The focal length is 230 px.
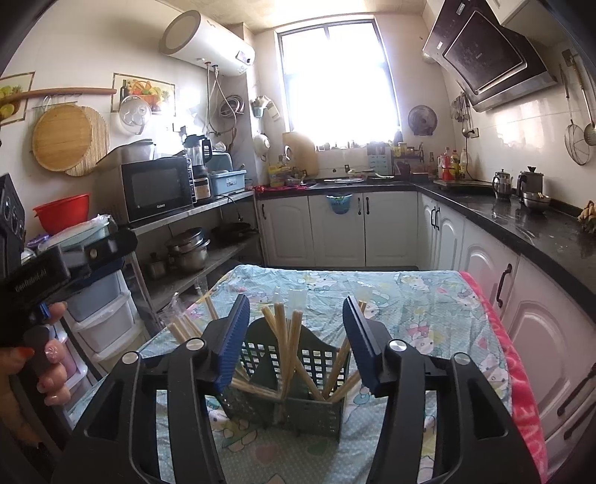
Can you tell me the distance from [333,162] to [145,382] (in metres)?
2.236

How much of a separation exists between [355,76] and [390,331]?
2.383 meters

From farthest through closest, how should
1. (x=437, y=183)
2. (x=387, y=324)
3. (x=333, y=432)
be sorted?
(x=437, y=183) → (x=387, y=324) → (x=333, y=432)

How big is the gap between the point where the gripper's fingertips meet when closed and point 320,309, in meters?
0.414

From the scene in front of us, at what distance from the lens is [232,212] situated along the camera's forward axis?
190.2 centimetres

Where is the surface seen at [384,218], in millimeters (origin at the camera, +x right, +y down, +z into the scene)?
(646, -194, 1579)

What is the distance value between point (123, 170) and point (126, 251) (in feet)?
2.908

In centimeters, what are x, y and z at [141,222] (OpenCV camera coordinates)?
(-67.6, -10.0, 83.1)

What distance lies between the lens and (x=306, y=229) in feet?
5.852

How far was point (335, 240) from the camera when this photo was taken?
174.7 centimetres

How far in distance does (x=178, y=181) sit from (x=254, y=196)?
811 millimetres

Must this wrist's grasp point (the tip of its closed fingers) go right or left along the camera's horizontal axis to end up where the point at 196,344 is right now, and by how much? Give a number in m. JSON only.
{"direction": "left", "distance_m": 0.039}

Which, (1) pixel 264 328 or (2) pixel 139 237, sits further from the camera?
(2) pixel 139 237

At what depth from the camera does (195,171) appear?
3.983ft

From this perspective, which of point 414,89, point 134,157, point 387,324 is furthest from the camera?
point 414,89

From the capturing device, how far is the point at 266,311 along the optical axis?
25.1 cm

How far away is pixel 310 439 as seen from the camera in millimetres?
224

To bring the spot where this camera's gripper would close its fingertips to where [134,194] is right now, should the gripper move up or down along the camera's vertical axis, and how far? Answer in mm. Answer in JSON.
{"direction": "up", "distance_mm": 251}

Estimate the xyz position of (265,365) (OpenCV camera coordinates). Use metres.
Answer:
(-0.041, 0.159, 0.270)

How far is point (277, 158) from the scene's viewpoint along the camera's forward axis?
218.5 centimetres

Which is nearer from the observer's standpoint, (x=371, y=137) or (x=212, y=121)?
(x=212, y=121)

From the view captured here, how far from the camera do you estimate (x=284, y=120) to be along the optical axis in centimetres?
206.5

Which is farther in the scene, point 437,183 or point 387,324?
point 437,183

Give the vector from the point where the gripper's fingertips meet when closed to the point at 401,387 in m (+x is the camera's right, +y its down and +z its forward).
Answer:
(0.031, 0.007, -0.075)

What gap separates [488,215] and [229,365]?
750 millimetres

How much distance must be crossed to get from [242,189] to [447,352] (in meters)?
1.689

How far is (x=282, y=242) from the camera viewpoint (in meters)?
1.880
